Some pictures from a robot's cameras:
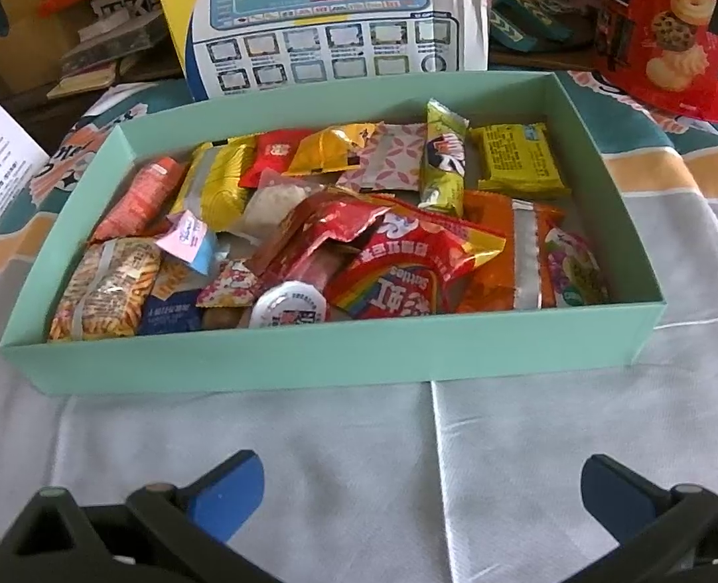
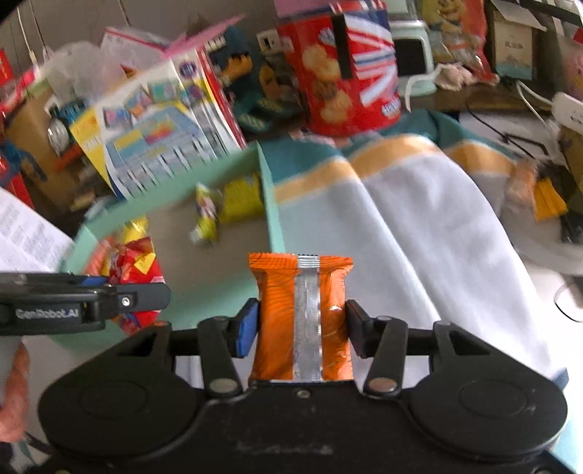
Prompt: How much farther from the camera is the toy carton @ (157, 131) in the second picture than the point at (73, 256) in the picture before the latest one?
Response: 2.6 inches.

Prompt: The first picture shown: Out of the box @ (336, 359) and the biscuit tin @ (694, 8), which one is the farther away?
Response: The biscuit tin.

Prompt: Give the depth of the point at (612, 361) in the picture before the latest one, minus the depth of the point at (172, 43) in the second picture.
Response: -14.9 inches.

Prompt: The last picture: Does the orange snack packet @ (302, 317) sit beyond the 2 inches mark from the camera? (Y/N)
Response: Y.

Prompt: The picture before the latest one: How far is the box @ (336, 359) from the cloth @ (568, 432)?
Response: Approximately 4.9 inches.

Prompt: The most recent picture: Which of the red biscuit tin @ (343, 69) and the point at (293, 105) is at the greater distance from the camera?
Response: The point at (293, 105).

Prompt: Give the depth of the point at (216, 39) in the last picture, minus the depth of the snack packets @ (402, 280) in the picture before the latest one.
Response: 9.2 inches.

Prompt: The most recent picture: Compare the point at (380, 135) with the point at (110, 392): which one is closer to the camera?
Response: The point at (110, 392).

